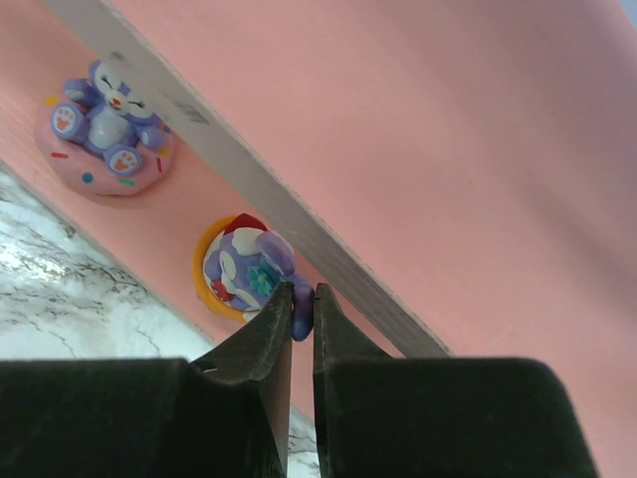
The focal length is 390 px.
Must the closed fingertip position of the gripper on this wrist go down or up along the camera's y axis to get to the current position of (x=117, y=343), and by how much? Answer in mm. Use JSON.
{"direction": "down", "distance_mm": 37}

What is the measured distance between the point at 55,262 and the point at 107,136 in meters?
0.079

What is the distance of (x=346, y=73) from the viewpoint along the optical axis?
7.6cm

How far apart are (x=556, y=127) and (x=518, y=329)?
0.209ft

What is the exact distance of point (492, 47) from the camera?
10.3 cm

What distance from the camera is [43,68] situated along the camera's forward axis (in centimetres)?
20.1

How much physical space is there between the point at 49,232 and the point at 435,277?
21.8 centimetres

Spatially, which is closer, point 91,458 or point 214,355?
point 91,458

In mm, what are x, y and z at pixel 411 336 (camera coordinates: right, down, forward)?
(18, 19, 78)

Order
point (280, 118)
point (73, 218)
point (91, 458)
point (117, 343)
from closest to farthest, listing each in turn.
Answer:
1. point (91, 458)
2. point (280, 118)
3. point (73, 218)
4. point (117, 343)

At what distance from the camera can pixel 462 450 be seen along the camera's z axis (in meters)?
0.029

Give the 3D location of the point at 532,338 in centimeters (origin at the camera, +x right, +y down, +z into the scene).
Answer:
(4.9, 2.2, 8.9)

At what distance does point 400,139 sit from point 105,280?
20.2 cm

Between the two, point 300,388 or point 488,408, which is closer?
point 488,408

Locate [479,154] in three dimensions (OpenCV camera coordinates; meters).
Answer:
(0.038, -0.020, 0.092)

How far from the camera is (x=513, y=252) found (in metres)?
0.092

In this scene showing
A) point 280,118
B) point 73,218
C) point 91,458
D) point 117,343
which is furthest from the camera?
point 117,343

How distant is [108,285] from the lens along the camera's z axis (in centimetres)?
22.1

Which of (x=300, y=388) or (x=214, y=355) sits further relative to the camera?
(x=300, y=388)

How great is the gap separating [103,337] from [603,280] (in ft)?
0.755

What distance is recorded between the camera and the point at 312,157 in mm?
68

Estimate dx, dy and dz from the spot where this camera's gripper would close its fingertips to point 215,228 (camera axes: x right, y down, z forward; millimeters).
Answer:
(-43, -25, 31)

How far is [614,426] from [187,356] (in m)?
0.206

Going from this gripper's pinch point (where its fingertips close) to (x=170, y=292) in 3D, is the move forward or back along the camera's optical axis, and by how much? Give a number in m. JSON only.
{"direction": "forward", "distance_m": 0.061}

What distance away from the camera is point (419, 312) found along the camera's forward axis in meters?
0.073

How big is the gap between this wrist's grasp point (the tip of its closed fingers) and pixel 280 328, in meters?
0.047

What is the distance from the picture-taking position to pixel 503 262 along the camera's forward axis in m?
0.089
